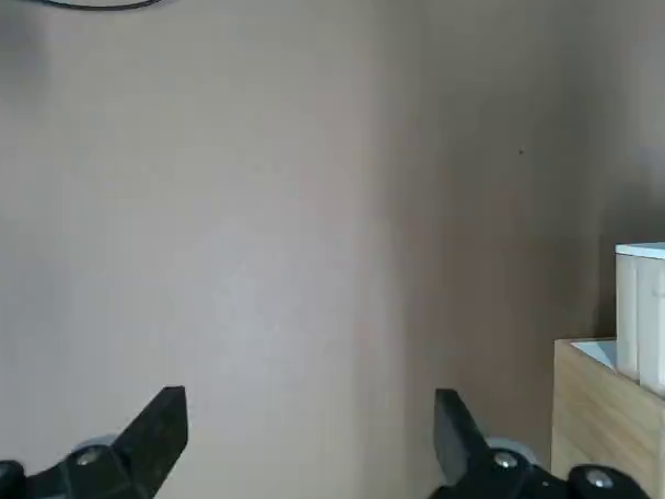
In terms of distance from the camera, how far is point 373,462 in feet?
2.022

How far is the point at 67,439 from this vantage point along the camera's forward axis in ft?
2.023

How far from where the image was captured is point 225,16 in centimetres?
54.0

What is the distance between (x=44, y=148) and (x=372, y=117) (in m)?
0.436

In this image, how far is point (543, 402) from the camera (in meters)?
0.601

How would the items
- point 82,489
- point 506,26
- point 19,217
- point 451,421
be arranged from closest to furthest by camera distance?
point 82,489
point 451,421
point 506,26
point 19,217

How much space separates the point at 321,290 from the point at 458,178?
0.779ft

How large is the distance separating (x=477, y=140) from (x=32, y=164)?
0.591 m

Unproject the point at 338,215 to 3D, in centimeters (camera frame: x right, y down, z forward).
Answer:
(0.8, -4.6, 57.0)

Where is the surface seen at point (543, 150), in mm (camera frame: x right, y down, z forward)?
(277, -130, 555)

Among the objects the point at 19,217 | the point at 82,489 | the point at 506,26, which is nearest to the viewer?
the point at 82,489

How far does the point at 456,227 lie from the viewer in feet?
1.871

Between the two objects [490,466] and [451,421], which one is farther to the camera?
[451,421]

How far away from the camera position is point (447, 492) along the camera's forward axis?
77mm

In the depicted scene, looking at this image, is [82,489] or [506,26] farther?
[506,26]

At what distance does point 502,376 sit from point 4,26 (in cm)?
80.7

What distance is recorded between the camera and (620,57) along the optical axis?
0.539 m

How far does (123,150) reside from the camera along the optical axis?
0.563 meters

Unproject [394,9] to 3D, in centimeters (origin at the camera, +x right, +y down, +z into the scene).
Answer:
(7.8, -30.2, 53.6)

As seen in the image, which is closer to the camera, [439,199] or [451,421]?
[451,421]

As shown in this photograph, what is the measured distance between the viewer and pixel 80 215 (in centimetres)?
57.4

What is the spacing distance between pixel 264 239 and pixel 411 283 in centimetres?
21.0

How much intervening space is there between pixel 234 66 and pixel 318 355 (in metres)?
0.401
